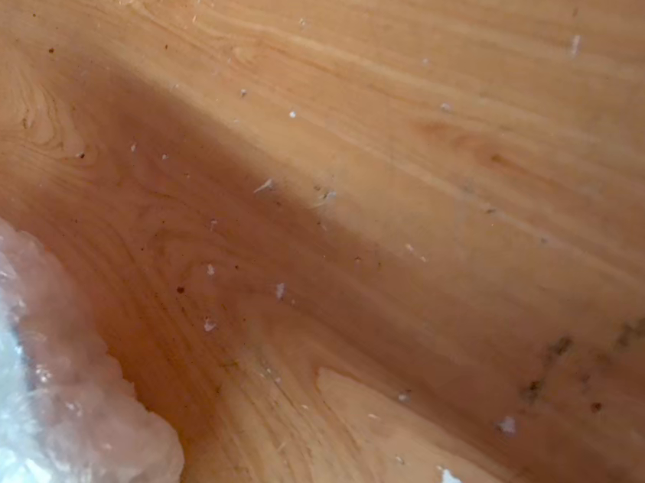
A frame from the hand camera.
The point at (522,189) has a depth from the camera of 5.7 inches.
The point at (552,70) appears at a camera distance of 5.8 inches.
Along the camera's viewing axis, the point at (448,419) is 5.5 inches out.
